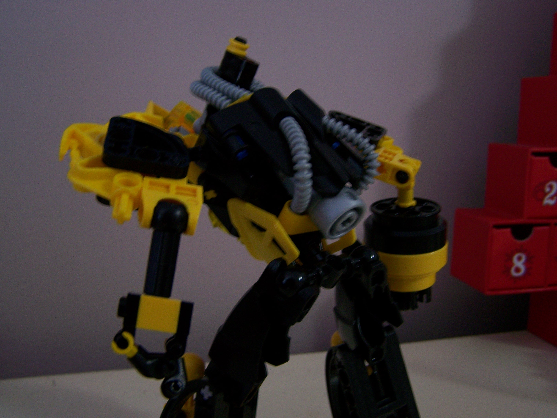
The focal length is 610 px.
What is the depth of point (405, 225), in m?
0.22
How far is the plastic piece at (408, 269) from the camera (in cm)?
22.7
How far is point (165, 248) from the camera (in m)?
0.14
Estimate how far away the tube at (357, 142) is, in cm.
19.7
